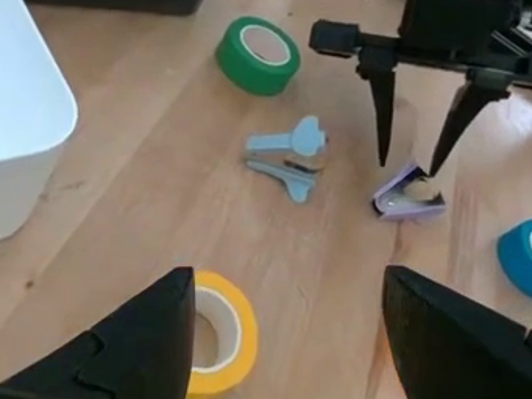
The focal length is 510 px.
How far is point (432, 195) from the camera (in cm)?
39.6
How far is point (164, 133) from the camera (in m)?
0.329
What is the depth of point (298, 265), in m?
0.317
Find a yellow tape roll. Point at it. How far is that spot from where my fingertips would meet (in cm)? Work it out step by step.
Where the fingertips would meet: at (286, 284), depth ≈ 11.0 cm
Yellow tape roll: at (223, 306), depth ≈ 25.5 cm
Forward = object depth - fingertip depth = 25.5 - 11.0 = 14.5 cm
Right of the fingertips ≈ -1.8 cm
Down from the fingertips ≈ 3.7 cm
Straight-line distance = √(forward² + right² + down²) = √(14.5² + (-1.8)² + 3.7²) = 15.1 cm
